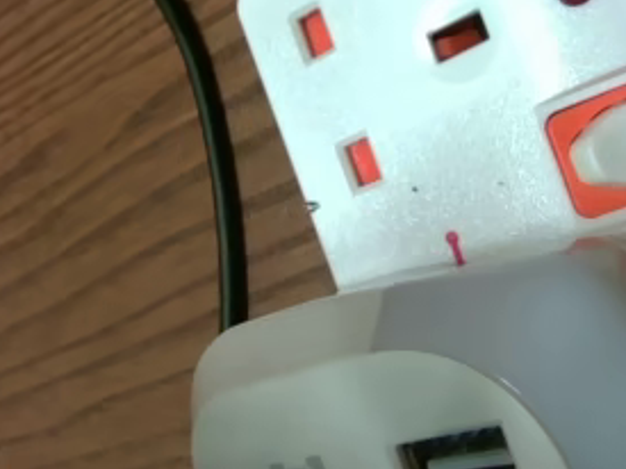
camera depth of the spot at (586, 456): 7.2 centimetres.
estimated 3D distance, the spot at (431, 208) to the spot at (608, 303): 4.0 centimetres.
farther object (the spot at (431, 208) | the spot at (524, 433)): The spot at (431, 208).
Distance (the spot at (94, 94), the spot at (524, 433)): 14.4 centimetres.
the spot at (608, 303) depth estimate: 7.6 centimetres.
